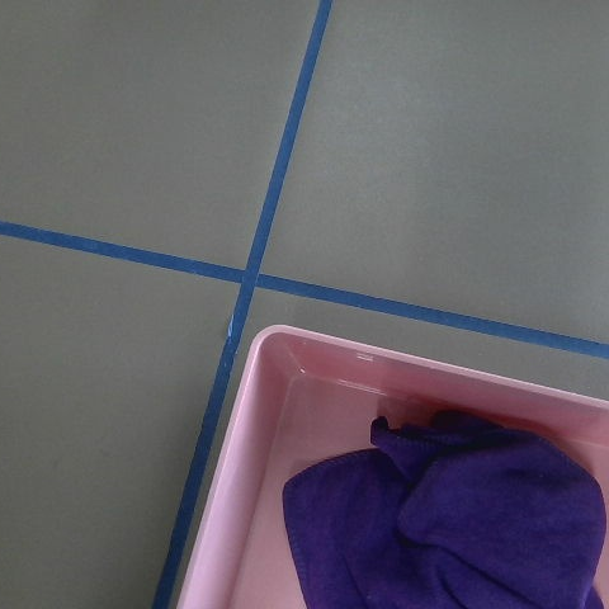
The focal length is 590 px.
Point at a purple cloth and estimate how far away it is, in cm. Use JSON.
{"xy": [466, 513], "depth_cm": 35.1}
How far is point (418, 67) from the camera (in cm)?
46.6
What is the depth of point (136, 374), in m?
0.406
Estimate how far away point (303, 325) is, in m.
0.414
